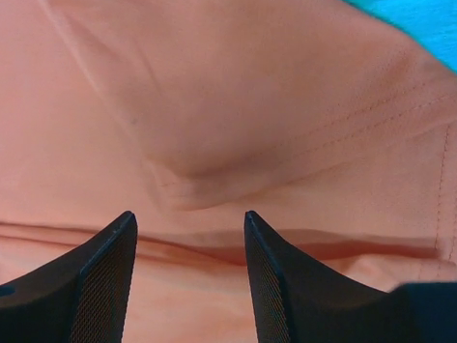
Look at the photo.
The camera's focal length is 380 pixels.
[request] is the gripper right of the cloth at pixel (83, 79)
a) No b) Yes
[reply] b
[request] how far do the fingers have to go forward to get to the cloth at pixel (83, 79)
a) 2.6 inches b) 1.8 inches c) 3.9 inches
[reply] a
